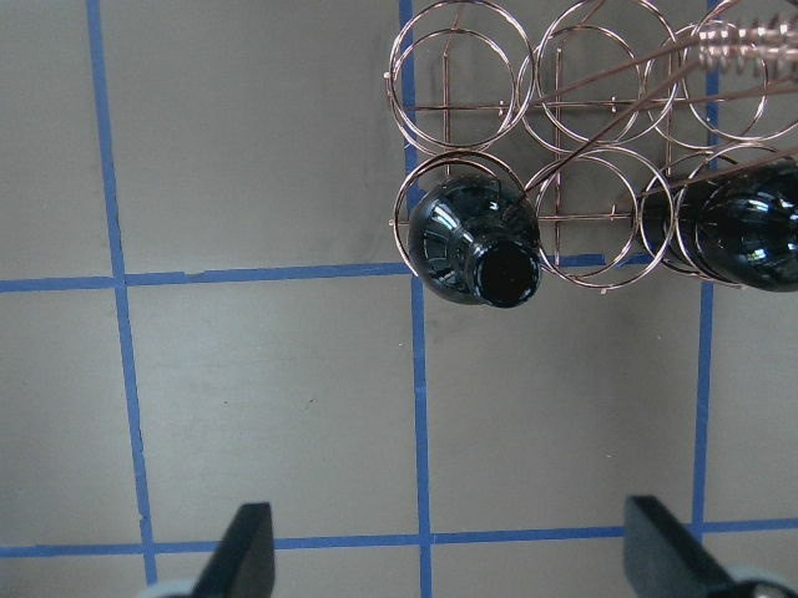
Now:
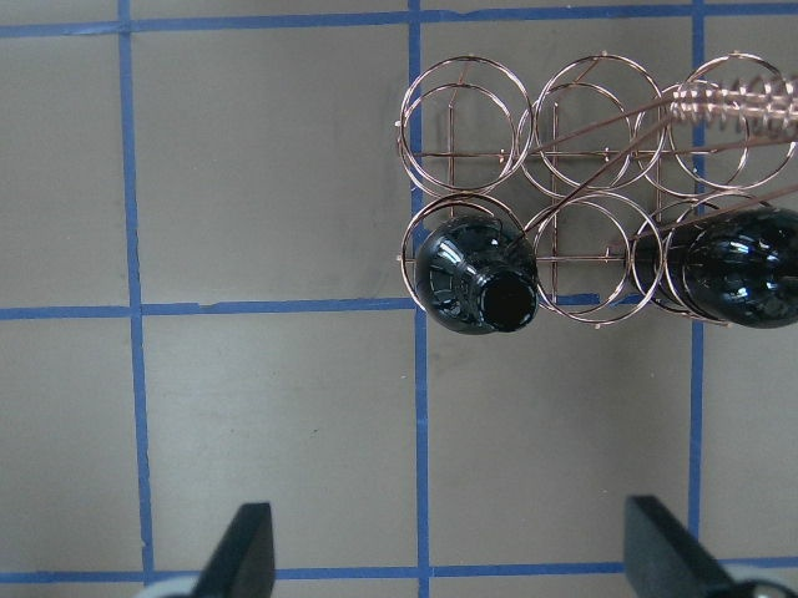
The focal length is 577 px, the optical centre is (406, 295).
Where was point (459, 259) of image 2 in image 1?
[455, 225]
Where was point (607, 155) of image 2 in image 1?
[614, 105]
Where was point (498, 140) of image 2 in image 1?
[497, 90]
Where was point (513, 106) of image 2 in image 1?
[512, 53]
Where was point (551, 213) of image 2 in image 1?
[554, 171]
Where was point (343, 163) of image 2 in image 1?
[331, 120]
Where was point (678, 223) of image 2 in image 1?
[691, 179]
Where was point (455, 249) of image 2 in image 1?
[451, 214]
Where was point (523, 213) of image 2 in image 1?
[523, 170]
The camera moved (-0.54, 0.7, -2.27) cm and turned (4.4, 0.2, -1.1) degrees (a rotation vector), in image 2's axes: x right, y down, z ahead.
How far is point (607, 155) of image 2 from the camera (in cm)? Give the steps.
Same point in image 1: (614, 105)
Lens distortion: small
With the camera's turn undone = (614, 105) rotated by (-4.4, -0.2, 1.1) degrees = (610, 157)
Parallax in x = 610 - 607 = 3 px, too small to triangulate
Estimated depth: about 48.0 cm
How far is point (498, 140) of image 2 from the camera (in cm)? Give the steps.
Same point in image 1: (497, 90)
Lens distortion: small
With the camera's turn undone = (497, 90) rotated by (-4.4, -0.2, 1.1) degrees = (496, 140)
Parallax in x = 496 - 498 = -2 px, too small to triangulate
Estimated depth: about 48.2 cm
